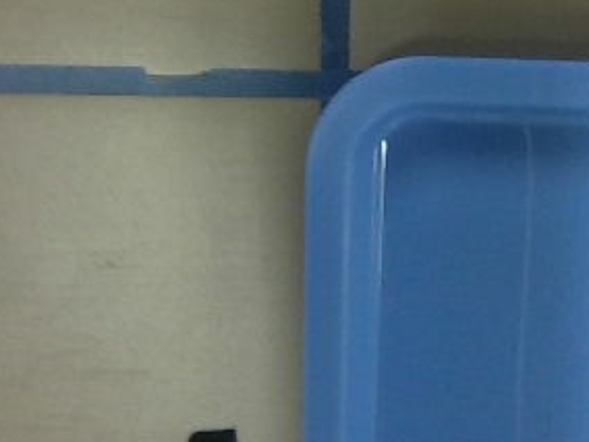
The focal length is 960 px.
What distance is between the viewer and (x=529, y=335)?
1.122 feet

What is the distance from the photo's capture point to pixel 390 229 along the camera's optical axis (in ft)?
1.096

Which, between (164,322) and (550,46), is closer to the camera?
(550,46)

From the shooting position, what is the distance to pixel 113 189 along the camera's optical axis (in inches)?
13.35

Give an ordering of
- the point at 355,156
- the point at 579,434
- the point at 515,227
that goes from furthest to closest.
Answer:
the point at 579,434 → the point at 515,227 → the point at 355,156

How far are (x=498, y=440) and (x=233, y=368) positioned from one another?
100 mm

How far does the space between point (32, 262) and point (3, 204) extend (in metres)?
0.023

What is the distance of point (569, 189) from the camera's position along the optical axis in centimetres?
32.5

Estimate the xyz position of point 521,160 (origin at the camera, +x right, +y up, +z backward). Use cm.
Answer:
(7.8, 2.0, -32.4)

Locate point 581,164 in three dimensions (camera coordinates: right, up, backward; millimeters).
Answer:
(98, 19, -322)

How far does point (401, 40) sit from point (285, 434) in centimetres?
15.0

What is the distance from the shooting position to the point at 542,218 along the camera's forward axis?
0.329 meters

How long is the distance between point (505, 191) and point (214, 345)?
11.7 cm

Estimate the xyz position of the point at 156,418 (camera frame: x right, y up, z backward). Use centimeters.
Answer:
(-4.9, -7.1, -36.4)

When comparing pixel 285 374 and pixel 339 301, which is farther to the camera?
pixel 285 374

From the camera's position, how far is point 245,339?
1.155ft

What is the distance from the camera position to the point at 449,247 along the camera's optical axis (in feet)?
1.098

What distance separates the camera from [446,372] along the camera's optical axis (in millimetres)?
349

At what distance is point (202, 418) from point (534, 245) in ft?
0.444

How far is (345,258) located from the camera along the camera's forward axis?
1.014ft

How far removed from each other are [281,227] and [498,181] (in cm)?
7.7

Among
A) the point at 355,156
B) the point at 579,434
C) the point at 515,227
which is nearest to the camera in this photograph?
the point at 355,156

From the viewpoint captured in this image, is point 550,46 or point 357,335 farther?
point 357,335
